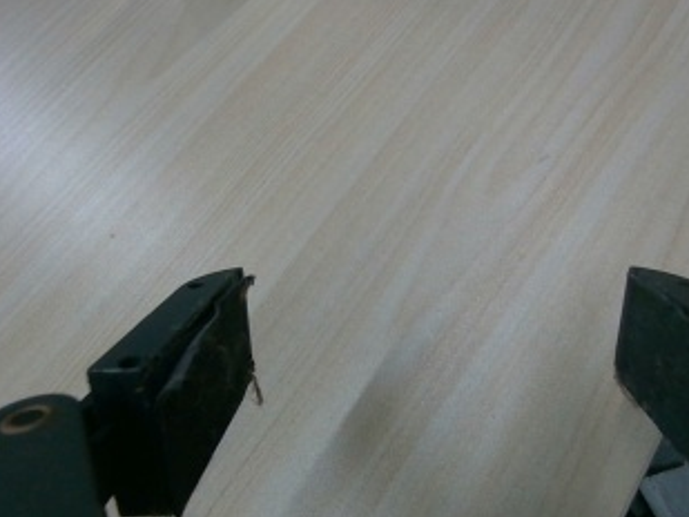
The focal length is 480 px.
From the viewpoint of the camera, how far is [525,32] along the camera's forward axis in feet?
0.54

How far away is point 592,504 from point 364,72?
0.516ft

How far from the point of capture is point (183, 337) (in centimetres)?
7.9

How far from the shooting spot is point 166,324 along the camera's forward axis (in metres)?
0.08

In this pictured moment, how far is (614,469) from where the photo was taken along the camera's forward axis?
0.10 meters

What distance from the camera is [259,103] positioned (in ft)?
0.65

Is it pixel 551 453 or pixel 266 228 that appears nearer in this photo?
pixel 551 453

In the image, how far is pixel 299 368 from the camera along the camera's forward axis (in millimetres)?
135

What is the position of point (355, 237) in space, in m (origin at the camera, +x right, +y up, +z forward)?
(0.004, 0.007, 0.149)

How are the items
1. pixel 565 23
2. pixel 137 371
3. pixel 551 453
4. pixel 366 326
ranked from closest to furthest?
pixel 137 371 → pixel 551 453 → pixel 366 326 → pixel 565 23

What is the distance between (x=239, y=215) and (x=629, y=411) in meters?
0.13

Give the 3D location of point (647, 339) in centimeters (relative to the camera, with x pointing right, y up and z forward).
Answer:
(5.3, -1.4, 8.0)

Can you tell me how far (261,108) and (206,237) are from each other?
0.195 feet

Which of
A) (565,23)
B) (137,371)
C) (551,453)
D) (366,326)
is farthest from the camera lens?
(565,23)

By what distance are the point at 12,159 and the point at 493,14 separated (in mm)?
229

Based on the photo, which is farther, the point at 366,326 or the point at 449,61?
the point at 449,61

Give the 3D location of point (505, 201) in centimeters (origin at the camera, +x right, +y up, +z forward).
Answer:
(4.6, 1.6, 13.5)

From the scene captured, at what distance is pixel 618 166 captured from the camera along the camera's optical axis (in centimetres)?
12.8

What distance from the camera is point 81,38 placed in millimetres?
282

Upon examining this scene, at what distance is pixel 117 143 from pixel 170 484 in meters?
0.19

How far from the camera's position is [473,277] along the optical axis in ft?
0.42

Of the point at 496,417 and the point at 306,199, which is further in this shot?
the point at 306,199

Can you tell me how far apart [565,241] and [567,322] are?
0.02 metres
